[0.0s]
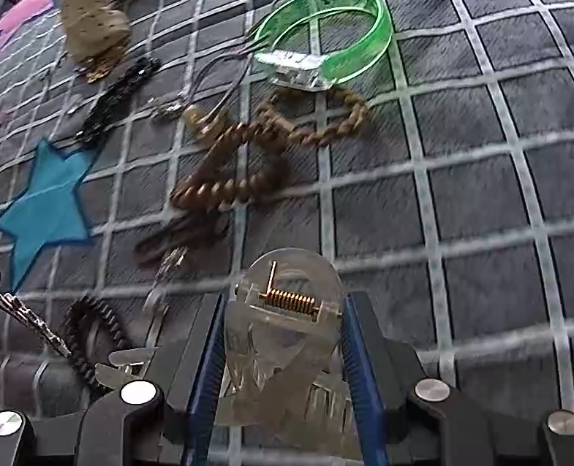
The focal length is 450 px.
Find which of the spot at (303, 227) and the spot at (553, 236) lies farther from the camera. The spot at (303, 227)
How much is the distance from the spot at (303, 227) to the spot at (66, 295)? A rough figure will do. 15 centimeters
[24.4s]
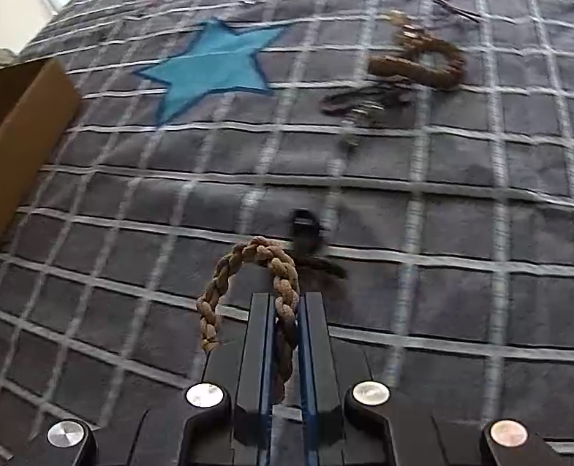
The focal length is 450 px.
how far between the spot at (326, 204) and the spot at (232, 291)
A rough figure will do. 6 centimeters
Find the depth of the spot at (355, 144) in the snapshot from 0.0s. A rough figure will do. 20 centimeters
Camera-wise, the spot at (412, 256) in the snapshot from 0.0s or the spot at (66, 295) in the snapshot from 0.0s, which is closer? The spot at (412, 256) in the snapshot from 0.0s
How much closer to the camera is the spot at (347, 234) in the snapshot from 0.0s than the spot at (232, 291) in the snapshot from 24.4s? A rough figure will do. 3 centimeters
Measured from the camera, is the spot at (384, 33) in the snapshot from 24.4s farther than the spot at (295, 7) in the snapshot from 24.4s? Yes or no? No
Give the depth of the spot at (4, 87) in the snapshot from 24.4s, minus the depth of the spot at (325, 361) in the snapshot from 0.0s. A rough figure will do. 24 centimeters
